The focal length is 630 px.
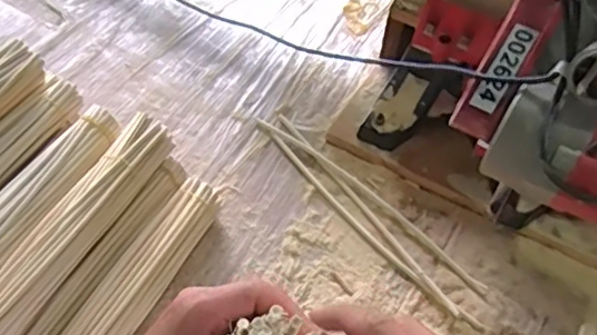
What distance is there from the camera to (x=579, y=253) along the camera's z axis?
816 millimetres

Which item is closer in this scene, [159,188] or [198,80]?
[159,188]

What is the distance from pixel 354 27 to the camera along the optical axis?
103.7 centimetres

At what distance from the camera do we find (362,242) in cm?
81.5

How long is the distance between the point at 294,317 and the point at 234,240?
0.46 meters

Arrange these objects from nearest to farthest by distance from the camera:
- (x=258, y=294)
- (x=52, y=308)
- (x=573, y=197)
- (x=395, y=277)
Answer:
1. (x=258, y=294)
2. (x=573, y=197)
3. (x=52, y=308)
4. (x=395, y=277)

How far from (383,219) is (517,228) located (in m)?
0.16

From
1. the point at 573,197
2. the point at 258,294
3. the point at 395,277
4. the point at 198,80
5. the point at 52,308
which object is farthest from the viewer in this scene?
the point at 198,80

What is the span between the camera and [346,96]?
964 millimetres

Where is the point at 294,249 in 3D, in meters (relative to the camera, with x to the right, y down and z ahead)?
(-0.006, 0.104, 0.801)

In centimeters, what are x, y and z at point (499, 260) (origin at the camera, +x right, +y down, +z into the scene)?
(24.5, 11.6, 81.6)

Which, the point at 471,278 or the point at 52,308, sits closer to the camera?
the point at 52,308

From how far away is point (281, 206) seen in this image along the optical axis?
849mm

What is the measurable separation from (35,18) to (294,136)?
49.8 cm

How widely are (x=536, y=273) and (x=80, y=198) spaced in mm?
559

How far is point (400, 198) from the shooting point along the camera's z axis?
859 mm

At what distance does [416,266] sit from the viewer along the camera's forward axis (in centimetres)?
80.0

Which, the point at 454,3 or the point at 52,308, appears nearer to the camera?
the point at 52,308

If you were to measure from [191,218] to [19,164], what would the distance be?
23.1 centimetres

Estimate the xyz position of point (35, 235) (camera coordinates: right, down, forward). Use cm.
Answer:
(-30.6, 7.9, 70.4)

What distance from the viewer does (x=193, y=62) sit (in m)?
0.99

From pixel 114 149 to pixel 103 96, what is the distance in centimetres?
21.8

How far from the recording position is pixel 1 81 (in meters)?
0.76
